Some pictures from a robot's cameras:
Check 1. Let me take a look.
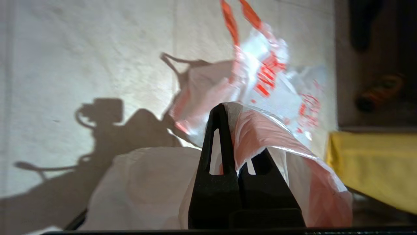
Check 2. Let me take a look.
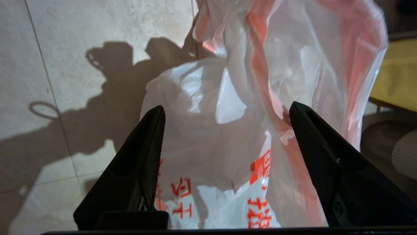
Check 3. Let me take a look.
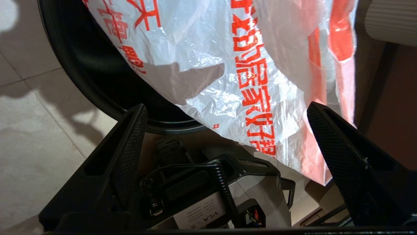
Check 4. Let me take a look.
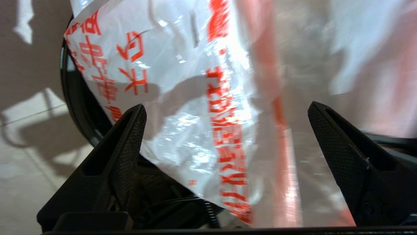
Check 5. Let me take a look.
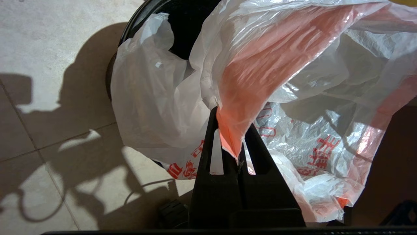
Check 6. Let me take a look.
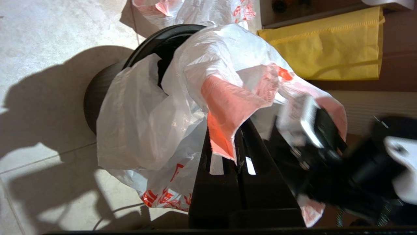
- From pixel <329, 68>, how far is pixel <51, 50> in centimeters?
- 73.7 centimetres
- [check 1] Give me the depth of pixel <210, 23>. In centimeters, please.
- 54.2 centimetres
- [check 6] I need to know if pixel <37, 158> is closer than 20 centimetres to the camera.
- No
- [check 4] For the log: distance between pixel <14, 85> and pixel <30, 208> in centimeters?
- 28.0 centimetres
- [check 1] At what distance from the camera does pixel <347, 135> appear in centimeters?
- 57.4 centimetres
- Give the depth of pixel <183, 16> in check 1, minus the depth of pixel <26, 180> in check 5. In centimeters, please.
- 10.1 centimetres
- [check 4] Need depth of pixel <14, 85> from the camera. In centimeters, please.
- 38.9 centimetres
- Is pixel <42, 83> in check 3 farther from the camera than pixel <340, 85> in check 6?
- No
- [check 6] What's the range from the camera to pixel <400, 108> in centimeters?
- 58.2 centimetres
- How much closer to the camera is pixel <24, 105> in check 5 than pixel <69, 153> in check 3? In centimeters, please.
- 11.8 centimetres
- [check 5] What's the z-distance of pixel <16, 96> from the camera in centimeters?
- 39.1 centimetres
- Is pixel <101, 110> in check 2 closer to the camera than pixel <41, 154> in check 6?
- No
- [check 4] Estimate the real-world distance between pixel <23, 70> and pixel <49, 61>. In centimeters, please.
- 4.3 centimetres
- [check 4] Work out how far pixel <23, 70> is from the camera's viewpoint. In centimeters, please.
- 39.0 centimetres
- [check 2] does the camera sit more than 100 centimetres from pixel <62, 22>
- No
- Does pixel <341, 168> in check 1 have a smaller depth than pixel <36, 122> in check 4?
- No
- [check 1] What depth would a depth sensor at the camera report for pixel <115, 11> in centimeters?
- 46.1 centimetres
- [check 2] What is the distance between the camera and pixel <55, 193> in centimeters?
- 48.5 centimetres
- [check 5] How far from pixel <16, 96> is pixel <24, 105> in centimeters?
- 2.0 centimetres
